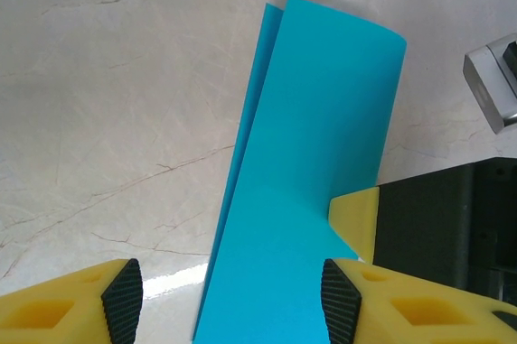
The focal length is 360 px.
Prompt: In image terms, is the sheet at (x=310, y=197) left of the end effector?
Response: nope

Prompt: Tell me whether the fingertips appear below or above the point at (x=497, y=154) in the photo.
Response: In the photo, the fingertips are below the point at (x=497, y=154).

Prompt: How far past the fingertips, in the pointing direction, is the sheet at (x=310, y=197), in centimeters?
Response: About 10.6 centimeters, forward only.

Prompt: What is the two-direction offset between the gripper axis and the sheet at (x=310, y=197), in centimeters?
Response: It's 4.8 centimeters right and 4.8 centimeters down.

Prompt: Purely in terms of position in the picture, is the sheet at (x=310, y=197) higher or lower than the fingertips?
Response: The sheet at (x=310, y=197) is higher in the picture.

